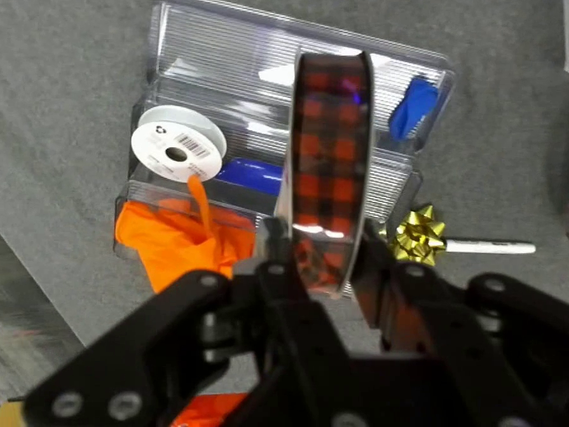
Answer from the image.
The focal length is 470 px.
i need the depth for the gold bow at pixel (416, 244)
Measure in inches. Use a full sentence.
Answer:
The depth of the gold bow at pixel (416, 244) is 18.7 inches.
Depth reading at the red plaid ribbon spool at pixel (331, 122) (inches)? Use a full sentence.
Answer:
The camera sees the red plaid ribbon spool at pixel (331, 122) at a depth of 5.8 inches.
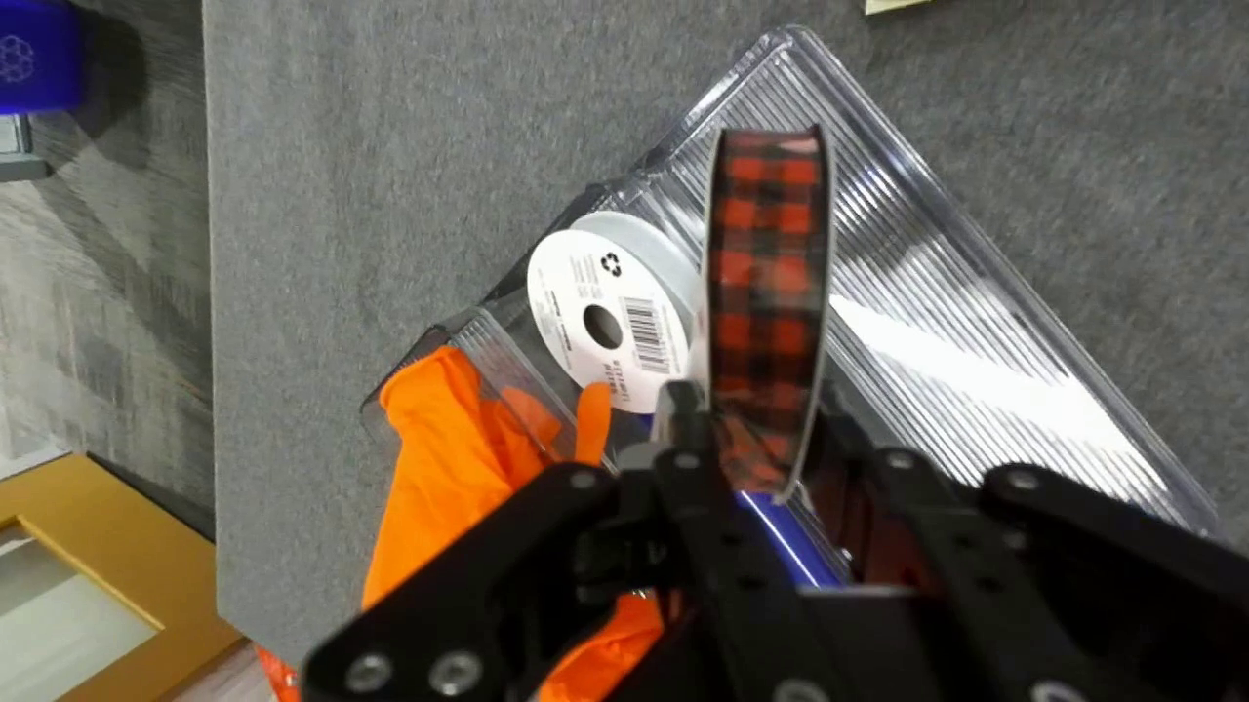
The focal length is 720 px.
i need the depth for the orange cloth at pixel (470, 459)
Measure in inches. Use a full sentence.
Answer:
The depth of the orange cloth at pixel (470, 459) is 10.1 inches.
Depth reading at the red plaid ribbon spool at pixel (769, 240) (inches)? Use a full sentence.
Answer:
The camera sees the red plaid ribbon spool at pixel (769, 240) at a depth of 5.7 inches.
